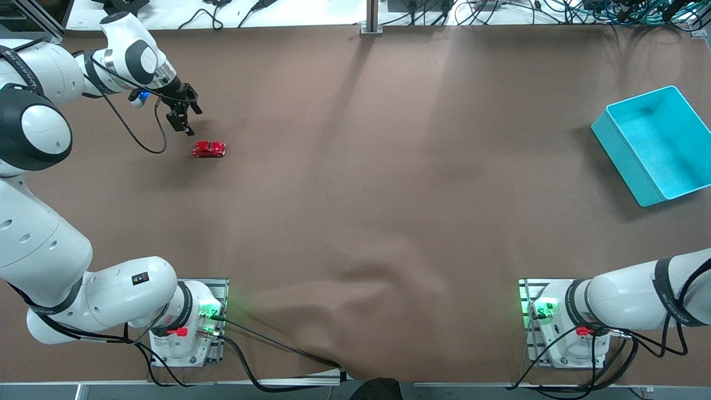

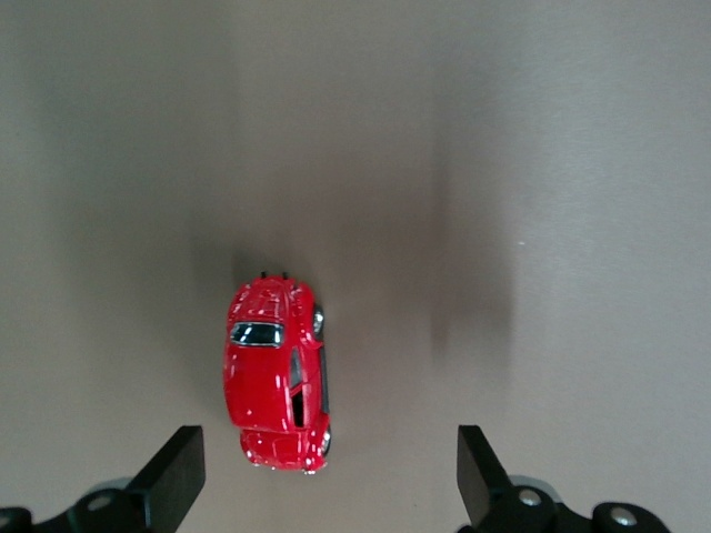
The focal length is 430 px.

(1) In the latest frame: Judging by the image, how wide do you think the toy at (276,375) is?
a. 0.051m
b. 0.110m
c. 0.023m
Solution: a.
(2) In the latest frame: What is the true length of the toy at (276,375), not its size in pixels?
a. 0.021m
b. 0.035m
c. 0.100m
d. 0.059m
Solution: c.
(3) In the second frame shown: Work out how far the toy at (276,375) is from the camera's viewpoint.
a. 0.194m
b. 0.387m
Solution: a.
